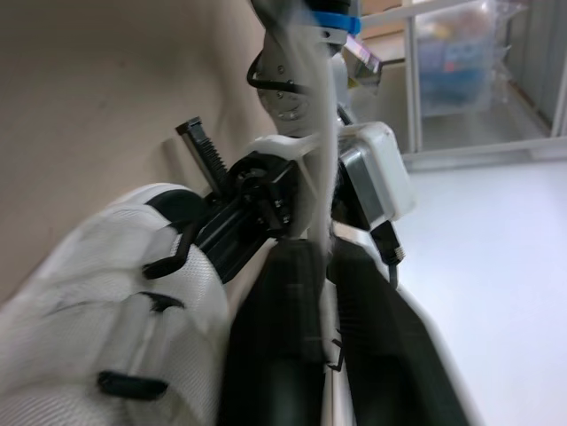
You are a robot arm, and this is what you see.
> Quick one: depth of the surface at column 216, row 77?
27.0 cm.
> closer one? the surface at column 42, row 346 / the surface at column 184, row 161
The surface at column 42, row 346.
> Using depth, how far is the surface at column 350, row 201 from the surface at column 42, row 346?
11.6 cm.
> I'd like the distance from the camera to the surface at column 350, row 201.
14.7 cm.
> I want to know how far the surface at column 50, row 291 is from the camera.
10.9 cm.
> Please determine how far apart the surface at column 94, row 212 and the surface at column 216, row 77 are.
16.1 cm.
> What is the distance between the camera and the surface at column 25, row 409?
7.4 cm.
